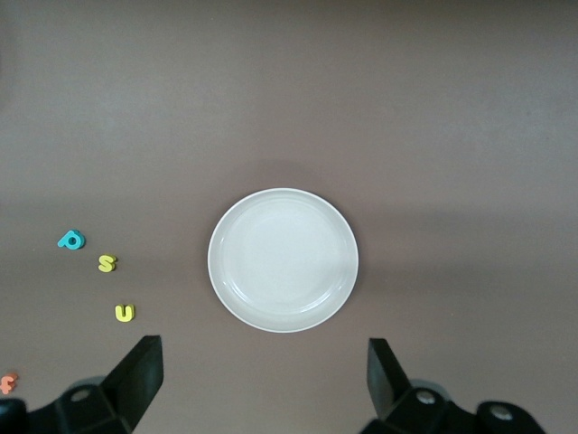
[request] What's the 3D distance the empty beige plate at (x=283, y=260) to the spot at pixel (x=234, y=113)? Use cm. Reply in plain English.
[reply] The estimated distance from the spot at pixel (x=234, y=113) to the empty beige plate at (x=283, y=260) is 20.7 centimeters.
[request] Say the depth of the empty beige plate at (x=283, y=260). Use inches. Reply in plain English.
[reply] Looking through the camera, the empty beige plate at (x=283, y=260) is about 19.0 inches away.
